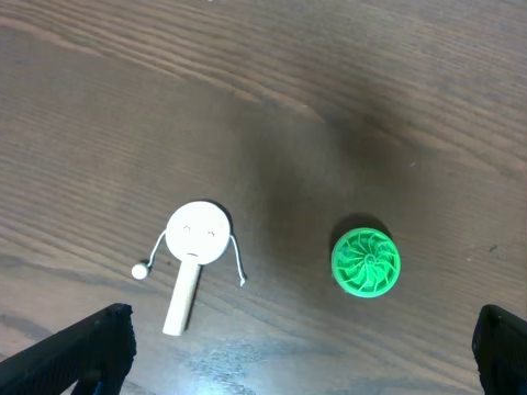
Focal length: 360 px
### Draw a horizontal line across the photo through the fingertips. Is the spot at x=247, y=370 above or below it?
below

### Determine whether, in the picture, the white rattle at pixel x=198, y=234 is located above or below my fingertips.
above

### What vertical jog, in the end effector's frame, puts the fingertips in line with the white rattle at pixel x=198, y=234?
down 3.0in

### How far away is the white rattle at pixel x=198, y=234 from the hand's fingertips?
~7.9in

